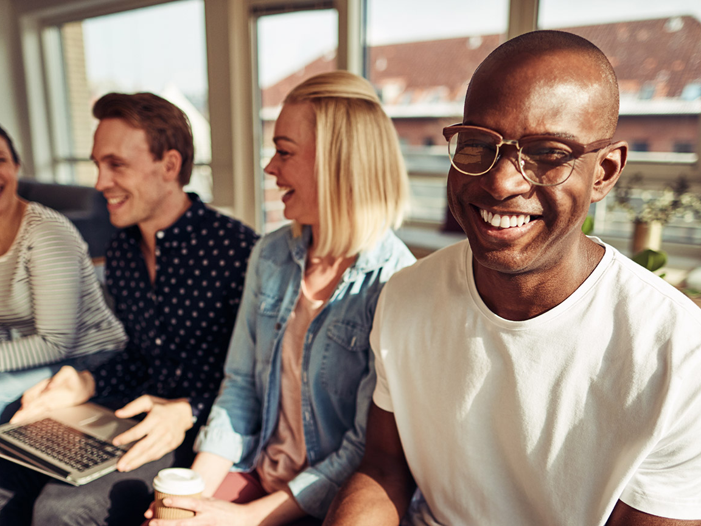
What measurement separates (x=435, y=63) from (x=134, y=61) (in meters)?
1.95

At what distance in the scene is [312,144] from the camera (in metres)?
1.17

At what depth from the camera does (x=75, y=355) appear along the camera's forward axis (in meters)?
1.58

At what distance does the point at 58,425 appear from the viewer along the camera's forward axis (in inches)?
49.7

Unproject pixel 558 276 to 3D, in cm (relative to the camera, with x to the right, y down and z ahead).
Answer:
(27, 2, 76)

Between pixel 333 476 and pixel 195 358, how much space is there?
1.74 feet

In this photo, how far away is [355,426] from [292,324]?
251mm

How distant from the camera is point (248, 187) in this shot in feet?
11.9

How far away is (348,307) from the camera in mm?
1136

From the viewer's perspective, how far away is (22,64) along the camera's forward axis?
8.26ft

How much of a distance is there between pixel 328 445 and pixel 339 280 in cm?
34

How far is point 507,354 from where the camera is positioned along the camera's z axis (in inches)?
31.8

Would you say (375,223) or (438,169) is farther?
(438,169)

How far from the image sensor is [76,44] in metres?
2.84

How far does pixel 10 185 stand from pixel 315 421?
3.94 feet

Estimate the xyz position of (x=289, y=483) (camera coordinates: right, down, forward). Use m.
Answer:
(-0.12, 0.42, 1.08)

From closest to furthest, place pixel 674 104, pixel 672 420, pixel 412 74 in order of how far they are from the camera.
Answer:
pixel 672 420, pixel 674 104, pixel 412 74

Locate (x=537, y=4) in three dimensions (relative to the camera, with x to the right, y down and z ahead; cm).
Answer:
(111, -153, 339)

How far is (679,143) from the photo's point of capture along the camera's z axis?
3218 millimetres

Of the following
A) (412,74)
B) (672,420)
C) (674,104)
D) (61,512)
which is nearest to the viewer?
(672,420)

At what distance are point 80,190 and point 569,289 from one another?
2.54 metres

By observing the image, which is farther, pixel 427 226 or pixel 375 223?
pixel 427 226
